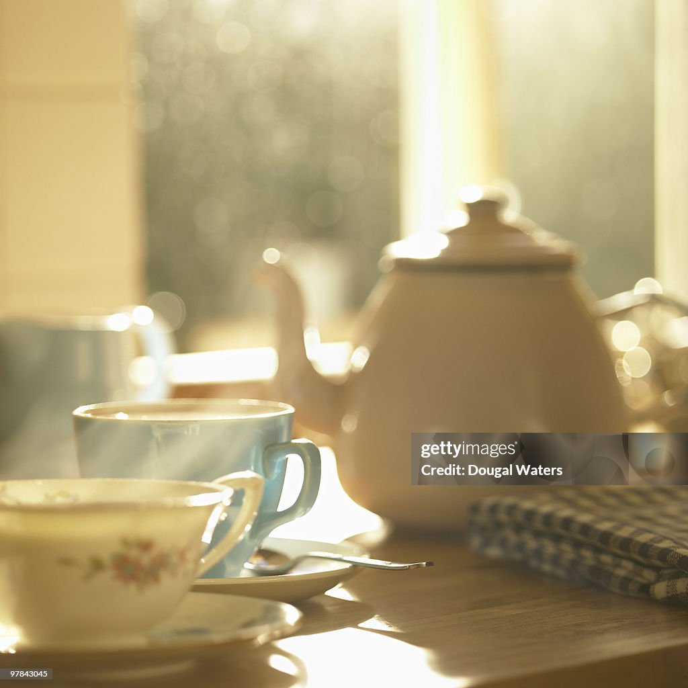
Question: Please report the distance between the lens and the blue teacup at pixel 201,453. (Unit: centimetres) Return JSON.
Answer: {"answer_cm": 72.6}

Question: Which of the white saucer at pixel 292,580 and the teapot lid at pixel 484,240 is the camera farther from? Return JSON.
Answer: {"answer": "teapot lid"}

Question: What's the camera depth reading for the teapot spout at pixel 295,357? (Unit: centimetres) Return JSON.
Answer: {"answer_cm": 90.1}

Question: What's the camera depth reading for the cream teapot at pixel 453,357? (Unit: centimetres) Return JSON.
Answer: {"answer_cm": 86.0}

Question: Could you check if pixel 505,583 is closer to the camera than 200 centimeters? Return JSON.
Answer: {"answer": true}

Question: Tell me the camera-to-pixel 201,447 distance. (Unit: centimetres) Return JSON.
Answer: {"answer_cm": 72.5}

